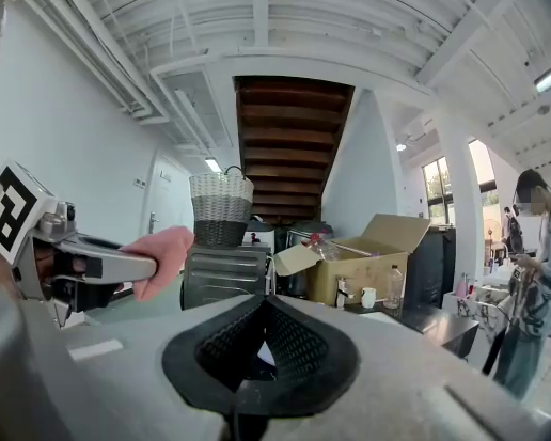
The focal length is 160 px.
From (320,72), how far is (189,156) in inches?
103.15

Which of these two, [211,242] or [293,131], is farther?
[293,131]

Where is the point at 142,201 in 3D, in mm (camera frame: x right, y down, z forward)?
(-1811, -258, 1814)

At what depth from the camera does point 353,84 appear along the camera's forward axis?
117.7 cm

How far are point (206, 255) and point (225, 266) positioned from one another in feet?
0.440

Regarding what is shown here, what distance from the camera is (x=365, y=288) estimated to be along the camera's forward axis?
2.514ft

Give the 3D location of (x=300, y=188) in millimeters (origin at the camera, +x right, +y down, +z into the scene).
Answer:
(377, -479, 2388)

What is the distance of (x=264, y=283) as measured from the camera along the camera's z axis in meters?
0.908

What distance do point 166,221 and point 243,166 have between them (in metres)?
1.626

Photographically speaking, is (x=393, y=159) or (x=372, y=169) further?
(x=372, y=169)

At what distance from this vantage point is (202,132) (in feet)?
6.703

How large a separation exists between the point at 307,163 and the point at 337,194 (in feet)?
1.929

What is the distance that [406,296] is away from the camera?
2.637ft

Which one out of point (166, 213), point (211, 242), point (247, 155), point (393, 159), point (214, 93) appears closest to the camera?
point (211, 242)

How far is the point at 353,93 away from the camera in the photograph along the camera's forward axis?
51.99 inches

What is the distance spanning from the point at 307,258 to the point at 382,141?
121.3 cm

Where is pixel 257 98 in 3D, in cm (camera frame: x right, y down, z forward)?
(-17.4, -129.7, 147.5)

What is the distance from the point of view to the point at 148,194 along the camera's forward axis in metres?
1.928

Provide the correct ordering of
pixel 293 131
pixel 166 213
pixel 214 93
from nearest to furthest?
1. pixel 214 93
2. pixel 293 131
3. pixel 166 213

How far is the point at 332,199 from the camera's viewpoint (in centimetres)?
227.3

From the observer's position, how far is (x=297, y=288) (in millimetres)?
1718

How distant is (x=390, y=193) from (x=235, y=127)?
1.931 m

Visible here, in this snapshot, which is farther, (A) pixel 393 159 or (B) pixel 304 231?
(B) pixel 304 231
